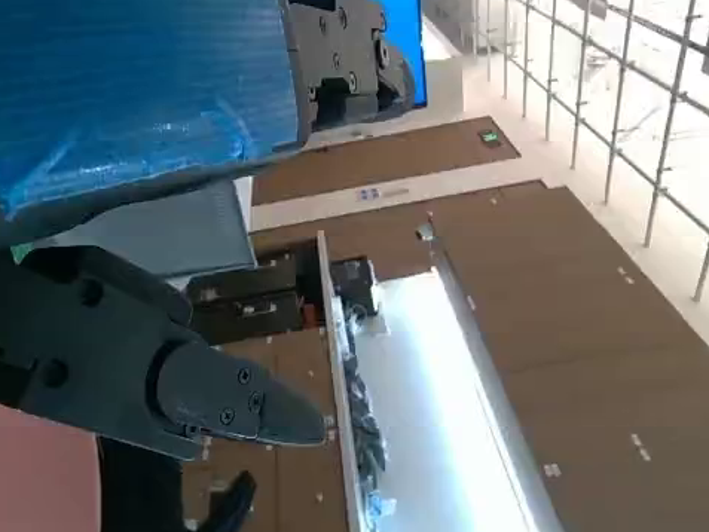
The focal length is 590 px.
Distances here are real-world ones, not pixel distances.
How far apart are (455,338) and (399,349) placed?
28.1 cm

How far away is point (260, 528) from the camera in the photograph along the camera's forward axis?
197.5cm

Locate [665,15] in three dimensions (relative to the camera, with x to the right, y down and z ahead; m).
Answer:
(1.668, -1.346, 3.276)

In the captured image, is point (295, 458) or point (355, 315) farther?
point (355, 315)

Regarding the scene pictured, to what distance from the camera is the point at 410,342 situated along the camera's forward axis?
2877mm

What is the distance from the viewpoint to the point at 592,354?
2.451m

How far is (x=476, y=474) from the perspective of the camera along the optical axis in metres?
2.287

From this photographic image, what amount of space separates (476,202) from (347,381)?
1.473 meters

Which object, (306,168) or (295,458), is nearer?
(295,458)

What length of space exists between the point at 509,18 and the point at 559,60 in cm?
76.4

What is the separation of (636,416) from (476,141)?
8.652ft

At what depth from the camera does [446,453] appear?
237.8 centimetres

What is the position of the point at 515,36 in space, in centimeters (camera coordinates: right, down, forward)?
(128.7, -184.8, 483.9)

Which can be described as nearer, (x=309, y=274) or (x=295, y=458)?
(x=295, y=458)

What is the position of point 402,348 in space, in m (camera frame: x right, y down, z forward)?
(0.228, 0.403, 2.849)

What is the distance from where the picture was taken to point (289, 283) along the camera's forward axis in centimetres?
295.6

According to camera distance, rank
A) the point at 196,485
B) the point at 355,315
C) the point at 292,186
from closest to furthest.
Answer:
the point at 196,485 < the point at 355,315 < the point at 292,186

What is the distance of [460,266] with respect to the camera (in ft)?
9.979

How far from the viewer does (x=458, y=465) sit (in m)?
2.330

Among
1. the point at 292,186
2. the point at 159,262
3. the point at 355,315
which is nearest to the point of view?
the point at 159,262

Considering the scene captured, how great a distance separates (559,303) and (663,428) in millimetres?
740

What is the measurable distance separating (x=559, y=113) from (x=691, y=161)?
1.318 metres

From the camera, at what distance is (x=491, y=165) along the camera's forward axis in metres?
4.066
